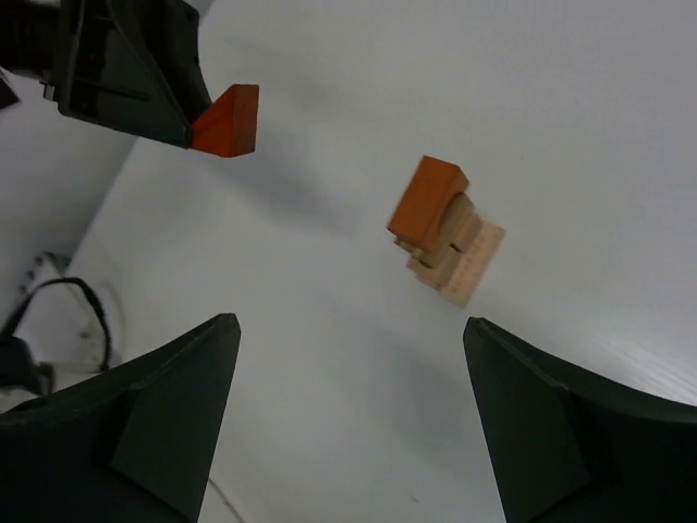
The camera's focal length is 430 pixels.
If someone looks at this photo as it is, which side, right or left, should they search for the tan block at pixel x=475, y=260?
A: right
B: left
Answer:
A
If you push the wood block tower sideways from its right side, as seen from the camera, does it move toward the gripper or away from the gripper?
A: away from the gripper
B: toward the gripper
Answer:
B
